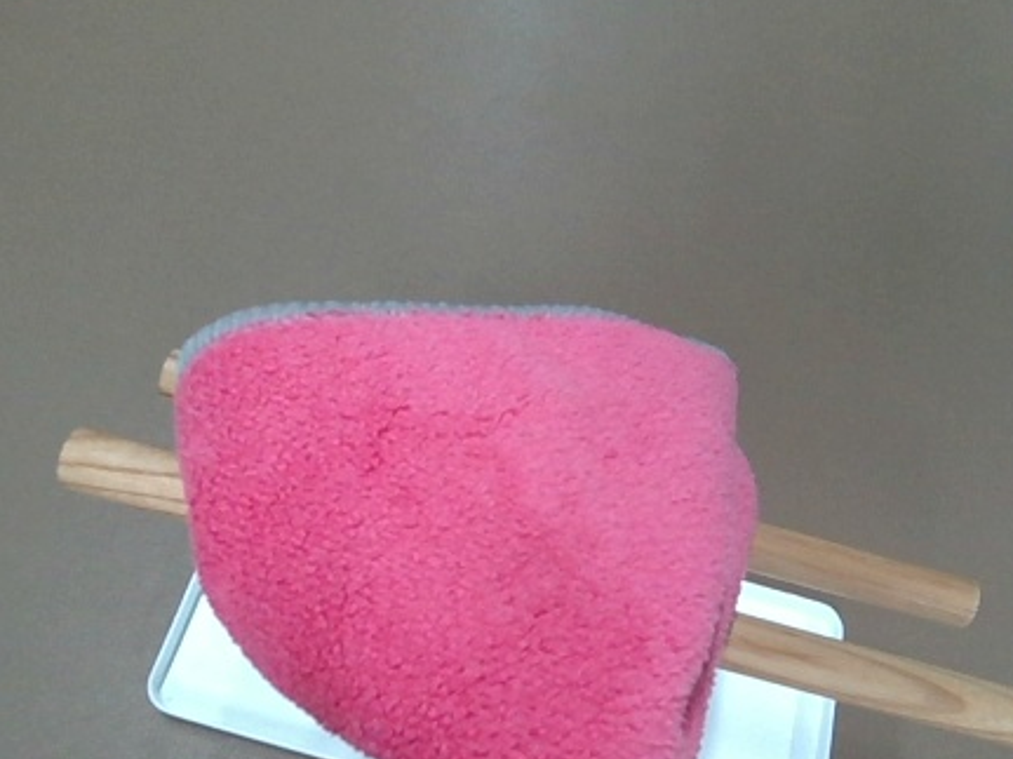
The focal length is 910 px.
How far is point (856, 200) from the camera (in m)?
0.444
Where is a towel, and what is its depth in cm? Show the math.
Location: (471, 520)
Endpoints: (205, 590), (736, 590)
Apparent size = 736 - 205 = 531 px
Actual size ~ 9.8 cm
Depth = focal length * actual size / apparent size = 910 * 9.8 / 531 = 16.8 cm
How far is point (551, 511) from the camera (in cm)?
16.2
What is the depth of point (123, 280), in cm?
37.0
